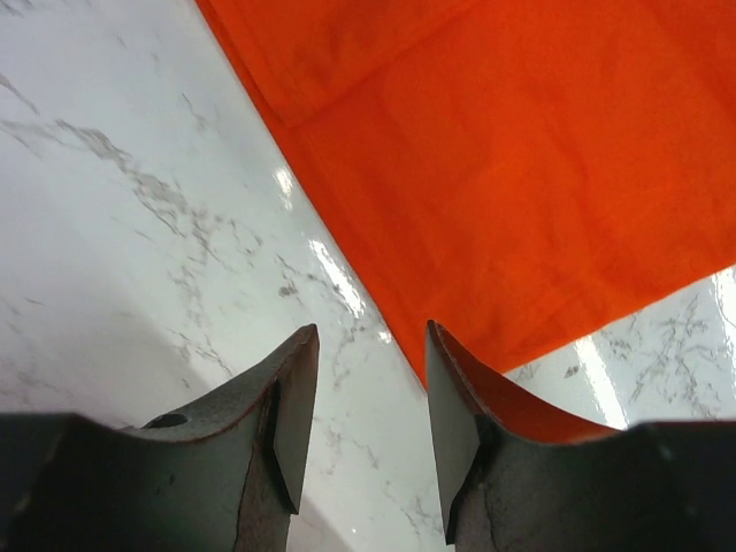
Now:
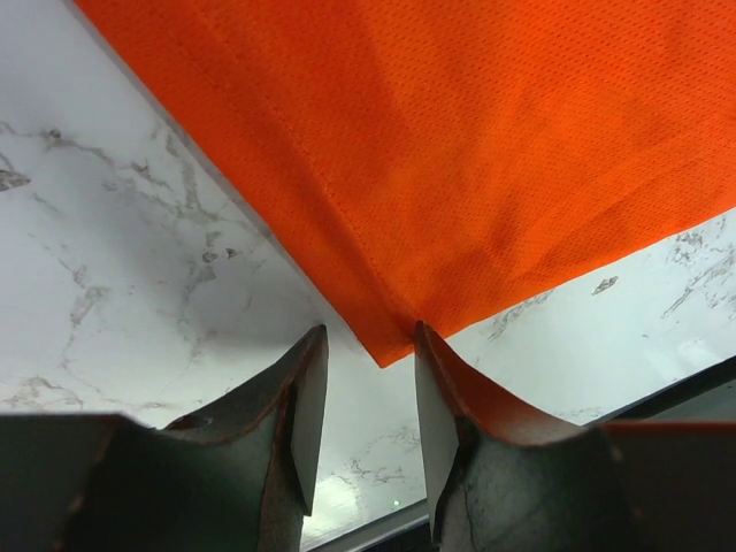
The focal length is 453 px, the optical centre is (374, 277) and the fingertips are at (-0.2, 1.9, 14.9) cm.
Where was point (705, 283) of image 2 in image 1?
[651, 379]
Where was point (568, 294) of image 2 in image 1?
[547, 375]
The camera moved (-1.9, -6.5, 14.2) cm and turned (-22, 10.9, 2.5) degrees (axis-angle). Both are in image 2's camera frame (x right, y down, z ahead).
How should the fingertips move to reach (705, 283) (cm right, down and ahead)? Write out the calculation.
Same point in image 1: (651, 379)
Lens distortion: small
Without the rotation = (651, 379) rotated by (22, -10.9, -2.5) degrees = (542, 192)
Shift in x = 542 - 705 = -163 px
Pixels from centre = 542 - 374 = 168 px
Depth = (focal length * move right - pixels from centre * move ahead) / shift = (453 * (-1.9) - 168 * 14.2) / (-163) = (-860.7 - 2385.6) / (-163) = -3246.3 / (-163) = 19.9 cm
Right of the camera: about 14.8 cm
Down from the camera: about 0.2 cm
Offset = (right, down, depth) - fingertips = (14.8, 0.2, 19.9) - (-0.2, 1.9, 14.9) = (15.0, -1.7, 5.0) cm
Is that point where the fingertips would close? no
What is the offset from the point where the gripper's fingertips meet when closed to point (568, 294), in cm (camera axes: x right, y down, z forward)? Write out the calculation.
Same point in image 1: (547, 375)
Lens distortion: small
Without the rotation = (547, 375) rotated by (22, -10.9, -2.5) degrees = (453, 192)
Shift in x = 453 - 568 = -115 px
Pixels from centre = 453 - 374 = 79 px
Depth = (focal length * move right - pixels from centre * move ahead) / shift = (453 * (-1.9) - 79 * 14.2) / (-115) = (-860.7 - 1121.8) / (-115) = -1982.5 / (-115) = 17.2 cm
Right of the camera = (x - centre x) * depth / focal length = (568 - 374) * 17.2 / 453 = 7.4 cm
Down from the camera = (y - centre y) * depth / focal length = (294 - 277) * 17.2 / 453 = 0.6 cm
Offset = (right, down, depth) - fingertips = (7.4, 0.6, 17.2) - (-0.2, 1.9, 14.9) = (7.6, -1.3, 2.3) cm
Is that point where the fingertips would close? no
